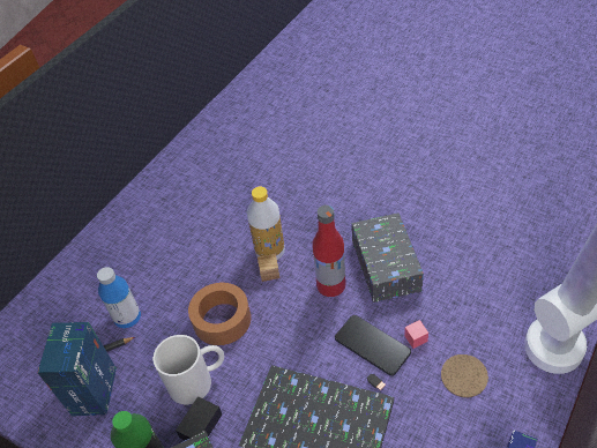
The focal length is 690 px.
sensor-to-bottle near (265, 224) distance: 137 cm
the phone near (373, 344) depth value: 131 cm
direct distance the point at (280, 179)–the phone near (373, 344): 49 cm
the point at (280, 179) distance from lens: 162 cm
